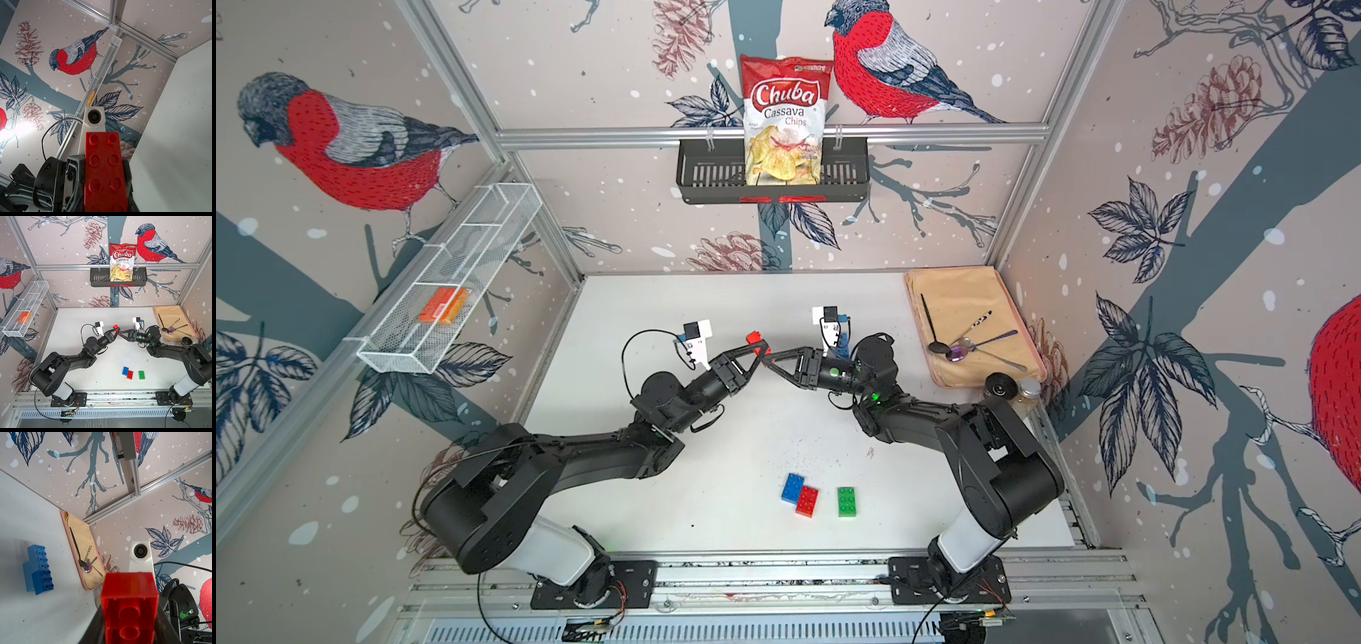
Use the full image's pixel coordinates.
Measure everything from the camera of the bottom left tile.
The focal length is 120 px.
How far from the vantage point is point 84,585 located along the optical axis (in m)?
0.51

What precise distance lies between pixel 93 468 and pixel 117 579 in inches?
23.64

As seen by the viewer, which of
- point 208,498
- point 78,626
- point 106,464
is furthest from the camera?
point 208,498

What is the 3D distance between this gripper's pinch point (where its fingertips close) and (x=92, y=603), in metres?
0.48

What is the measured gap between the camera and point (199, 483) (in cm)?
65.2

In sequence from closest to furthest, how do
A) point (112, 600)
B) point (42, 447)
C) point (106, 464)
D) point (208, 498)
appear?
point (112, 600) < point (42, 447) < point (106, 464) < point (208, 498)

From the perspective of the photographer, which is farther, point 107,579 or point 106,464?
point 106,464

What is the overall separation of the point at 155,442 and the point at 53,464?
0.46 meters

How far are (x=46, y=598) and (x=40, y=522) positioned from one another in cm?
23.7

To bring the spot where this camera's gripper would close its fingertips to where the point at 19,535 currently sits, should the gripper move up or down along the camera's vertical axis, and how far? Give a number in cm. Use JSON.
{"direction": "up", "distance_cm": 5.6}

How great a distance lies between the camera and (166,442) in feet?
1.74

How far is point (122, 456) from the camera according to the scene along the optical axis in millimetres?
364

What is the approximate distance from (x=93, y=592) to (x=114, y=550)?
11.10 inches

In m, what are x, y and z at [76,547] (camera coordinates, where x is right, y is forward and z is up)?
(-0.131, 0.584, -0.039)

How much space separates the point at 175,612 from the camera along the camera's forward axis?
19.2cm

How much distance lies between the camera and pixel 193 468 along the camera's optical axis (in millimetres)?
679

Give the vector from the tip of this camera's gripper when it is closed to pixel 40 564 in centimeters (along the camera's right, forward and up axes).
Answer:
(-16.9, 22.4, -1.1)

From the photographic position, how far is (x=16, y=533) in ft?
1.17

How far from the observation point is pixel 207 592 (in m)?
0.54

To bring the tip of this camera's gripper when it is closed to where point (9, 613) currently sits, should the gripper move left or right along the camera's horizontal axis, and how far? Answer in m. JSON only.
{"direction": "left", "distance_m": 0.194}

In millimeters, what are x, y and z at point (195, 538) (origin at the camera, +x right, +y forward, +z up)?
(517, 606, 0)

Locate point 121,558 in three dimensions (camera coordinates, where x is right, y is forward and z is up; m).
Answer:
(0.104, 0.743, -0.123)

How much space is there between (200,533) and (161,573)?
313 millimetres

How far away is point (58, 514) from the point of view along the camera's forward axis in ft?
1.93

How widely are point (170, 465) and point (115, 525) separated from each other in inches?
19.55

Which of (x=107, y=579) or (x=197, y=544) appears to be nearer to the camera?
(x=107, y=579)

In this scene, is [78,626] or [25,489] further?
[25,489]
